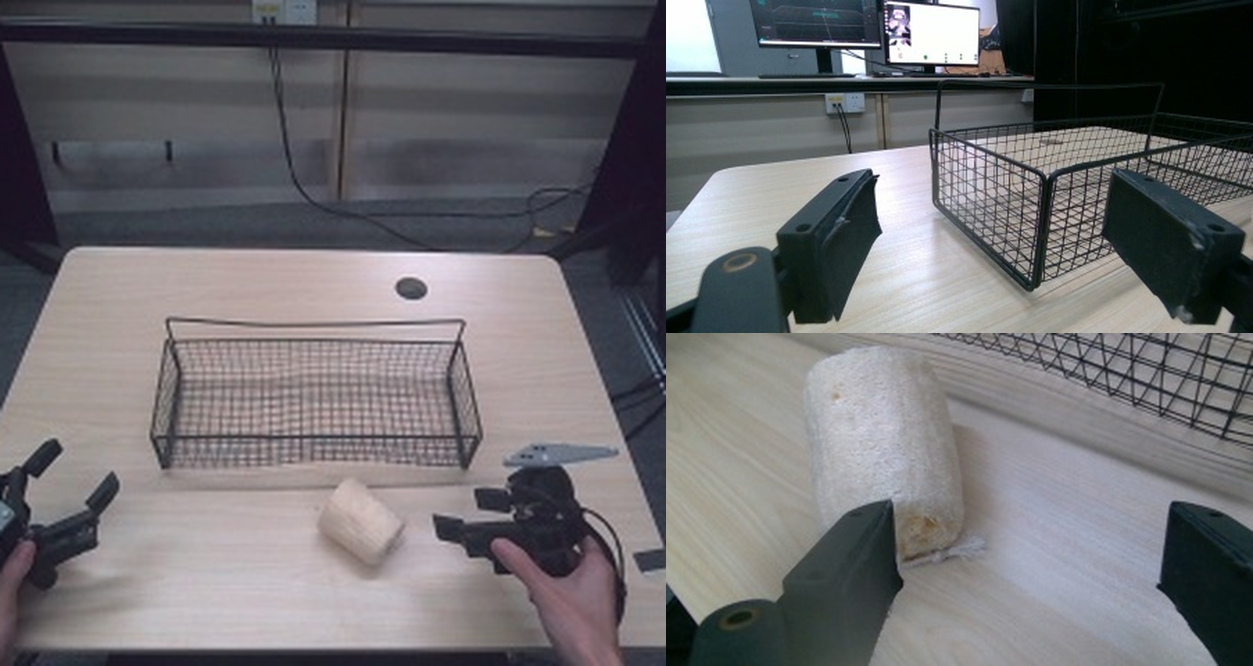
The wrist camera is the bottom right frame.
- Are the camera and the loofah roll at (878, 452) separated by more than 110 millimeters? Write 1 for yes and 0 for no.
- 1
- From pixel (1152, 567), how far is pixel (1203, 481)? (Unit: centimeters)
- Estimated: 4.2 centimeters.
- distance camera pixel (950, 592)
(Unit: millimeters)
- It's about 184 millimeters away.
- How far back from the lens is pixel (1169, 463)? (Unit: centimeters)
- 17.0 centimeters, roughly.
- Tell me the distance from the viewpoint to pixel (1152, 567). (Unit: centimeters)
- About 15.6 centimeters from the camera.
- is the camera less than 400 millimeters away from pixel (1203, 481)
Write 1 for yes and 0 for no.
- 1
